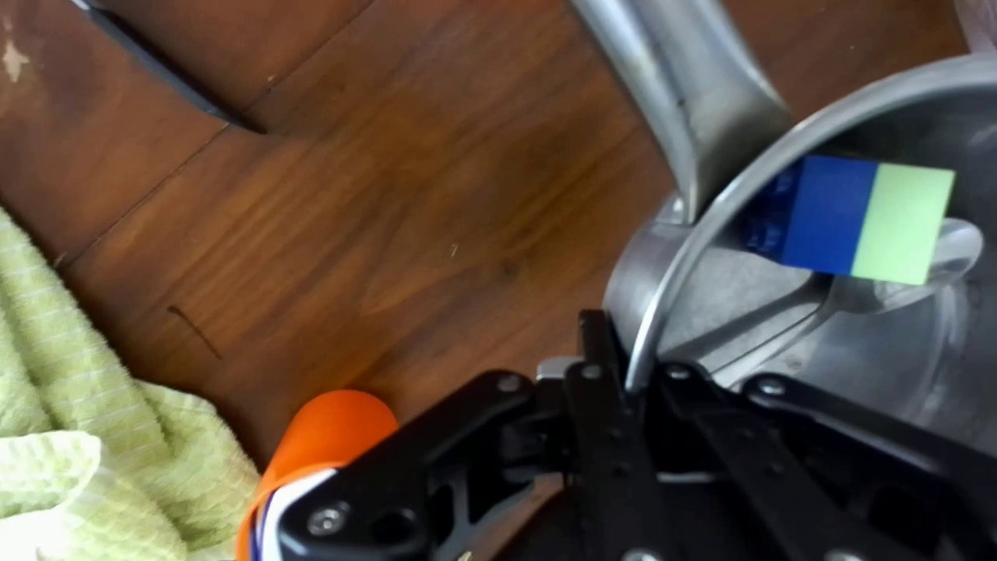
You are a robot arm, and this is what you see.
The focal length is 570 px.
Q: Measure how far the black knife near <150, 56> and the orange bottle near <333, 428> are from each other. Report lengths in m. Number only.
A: 0.177
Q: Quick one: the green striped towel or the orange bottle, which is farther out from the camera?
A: orange bottle
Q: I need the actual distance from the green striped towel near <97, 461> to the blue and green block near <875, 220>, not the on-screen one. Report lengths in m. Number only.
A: 0.268
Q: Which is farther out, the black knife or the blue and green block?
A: black knife
